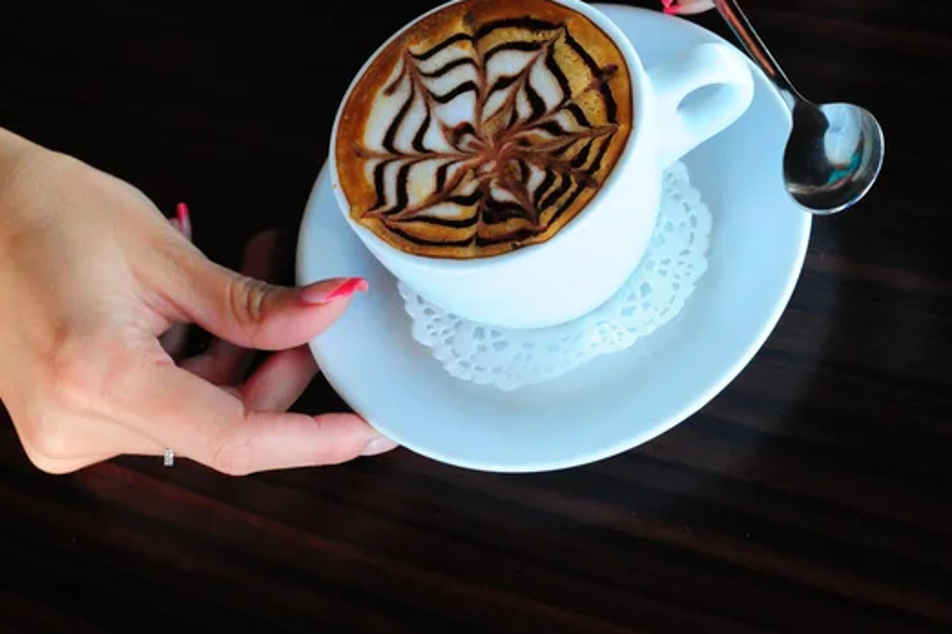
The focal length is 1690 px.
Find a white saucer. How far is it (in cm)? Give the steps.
Location: (604, 381)
Edges: (356, 410), (805, 214)
Size in pixels = sqrt((805 - 356)**2 + (410 - 214)**2) = 490 px
True size ~ 14.2 cm
Depth = focal length * true size / size in pixels = 1690 * 14.2 / 490 = 49.0 cm
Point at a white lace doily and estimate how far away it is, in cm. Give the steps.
Location: (589, 330)
Edges: (447, 370), (706, 243)
Size in pixels = sqrt((706 - 447)**2 + (370 - 243)**2) = 288 px
True size ~ 8.6 cm
Depth = focal length * true size / size in pixels = 1690 * 8.6 / 288 = 50.5 cm
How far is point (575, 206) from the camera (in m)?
0.461
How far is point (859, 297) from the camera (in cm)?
49.7
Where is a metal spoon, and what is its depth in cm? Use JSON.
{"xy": [816, 130], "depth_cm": 50.5}
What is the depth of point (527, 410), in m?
0.488
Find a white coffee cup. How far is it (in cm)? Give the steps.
Location: (606, 215)
Edges: (445, 310), (741, 55)
Size in pixels = sqrt((741 - 445)**2 + (310 - 55)**2) = 391 px
True size ~ 10.9 cm
Depth = focal length * true size / size in pixels = 1690 * 10.9 / 391 = 47.1 cm
